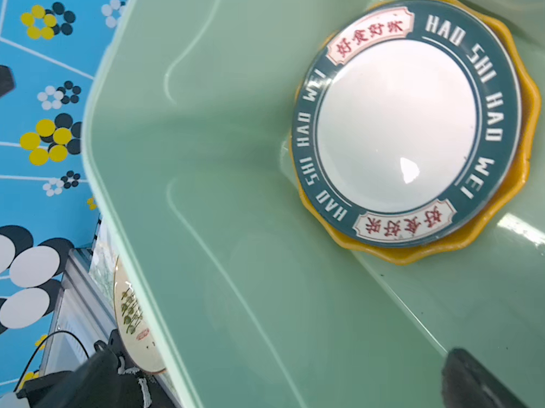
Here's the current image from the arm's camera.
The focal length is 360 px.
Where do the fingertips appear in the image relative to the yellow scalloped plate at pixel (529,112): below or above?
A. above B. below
B
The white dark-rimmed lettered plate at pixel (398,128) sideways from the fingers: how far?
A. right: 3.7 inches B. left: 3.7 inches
A
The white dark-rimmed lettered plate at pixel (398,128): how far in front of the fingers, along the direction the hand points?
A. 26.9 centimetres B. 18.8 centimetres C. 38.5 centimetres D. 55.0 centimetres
B
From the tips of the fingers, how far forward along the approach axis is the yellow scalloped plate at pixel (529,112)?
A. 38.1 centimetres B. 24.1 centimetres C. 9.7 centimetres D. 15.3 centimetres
D
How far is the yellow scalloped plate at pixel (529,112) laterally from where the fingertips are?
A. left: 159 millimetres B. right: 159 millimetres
B
